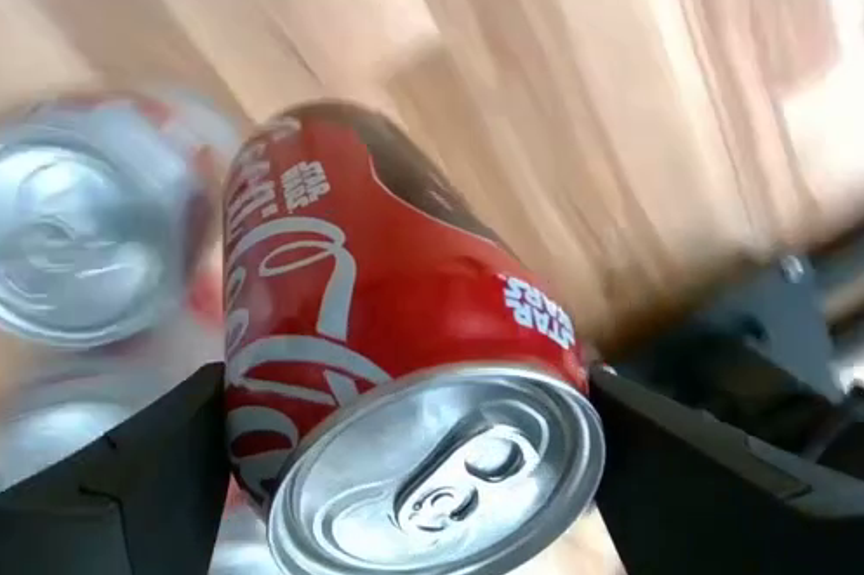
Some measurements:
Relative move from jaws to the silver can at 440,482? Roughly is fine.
0 centimeters to the right, 0 centimeters down, 2 centimeters back.
